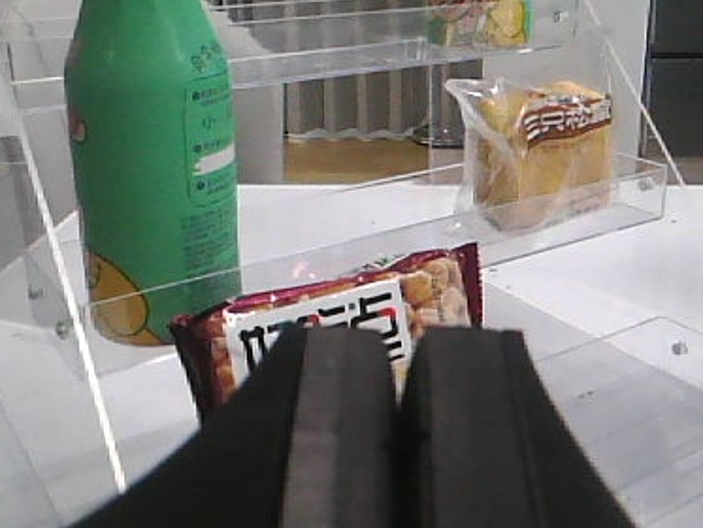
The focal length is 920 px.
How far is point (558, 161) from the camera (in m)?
0.493
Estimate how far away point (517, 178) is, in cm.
48.5
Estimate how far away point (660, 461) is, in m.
0.480
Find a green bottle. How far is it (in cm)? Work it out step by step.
Location: (147, 72)
Endpoints: (66, 87), (229, 75)
Size in the image = sqrt((229 - 66)^2 + (87 - 75)^2) = 163 px
Actual size ≈ 6.3 cm
Depth = focal length * actual size / size in the image = 920 * 6.3 / 163 = 35.6 cm
